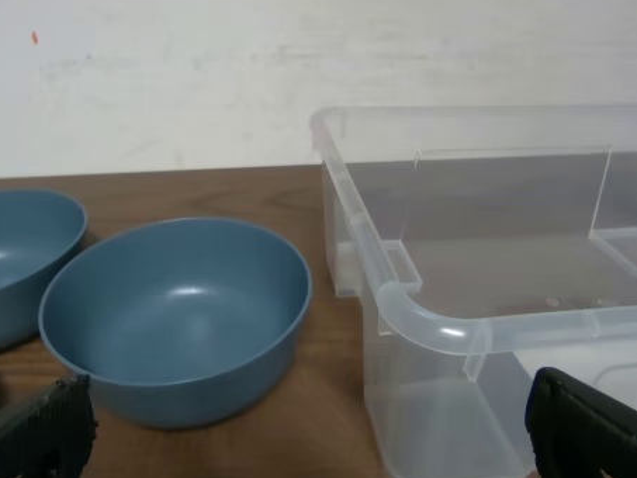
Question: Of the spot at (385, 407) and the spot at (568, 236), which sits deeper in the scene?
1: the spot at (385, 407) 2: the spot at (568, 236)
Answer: 2: the spot at (568, 236)

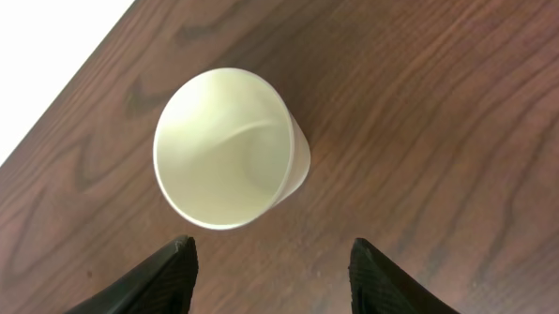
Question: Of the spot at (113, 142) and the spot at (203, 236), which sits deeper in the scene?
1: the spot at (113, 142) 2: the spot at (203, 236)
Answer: 1: the spot at (113, 142)

